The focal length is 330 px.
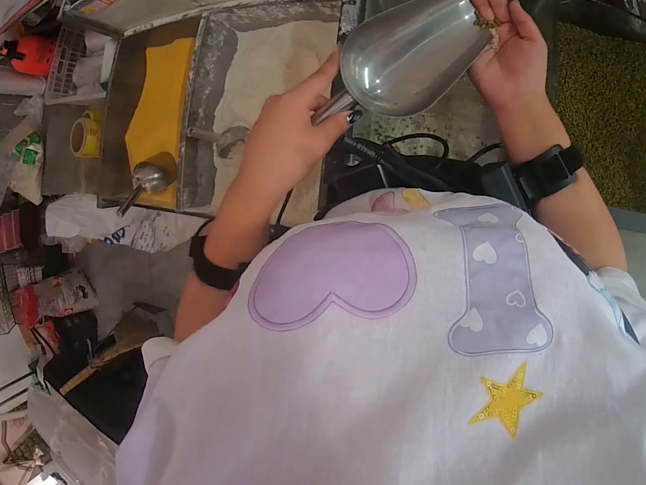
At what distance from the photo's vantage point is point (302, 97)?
0.805ft

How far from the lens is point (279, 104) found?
246 mm

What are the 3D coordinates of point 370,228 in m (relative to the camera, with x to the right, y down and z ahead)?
(0.024, -0.007, 0.171)

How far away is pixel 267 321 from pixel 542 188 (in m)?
0.246

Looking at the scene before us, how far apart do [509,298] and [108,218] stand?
61.49 inches

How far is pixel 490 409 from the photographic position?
0.388 feet

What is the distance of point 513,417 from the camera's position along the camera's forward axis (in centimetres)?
11.6

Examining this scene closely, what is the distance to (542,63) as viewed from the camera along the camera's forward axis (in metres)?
0.217

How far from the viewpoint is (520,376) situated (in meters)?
0.121

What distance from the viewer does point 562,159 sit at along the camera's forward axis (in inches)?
8.64

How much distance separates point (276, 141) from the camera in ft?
0.814

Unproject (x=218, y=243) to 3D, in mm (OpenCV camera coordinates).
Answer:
(-89, 1, 273)

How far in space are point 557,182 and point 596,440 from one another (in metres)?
0.214

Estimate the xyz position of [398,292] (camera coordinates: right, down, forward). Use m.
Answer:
(0.034, 0.023, 0.149)

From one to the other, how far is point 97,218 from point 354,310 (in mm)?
1551

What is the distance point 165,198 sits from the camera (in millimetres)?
700

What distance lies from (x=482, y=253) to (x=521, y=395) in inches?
2.82

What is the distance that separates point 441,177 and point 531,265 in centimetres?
17.0
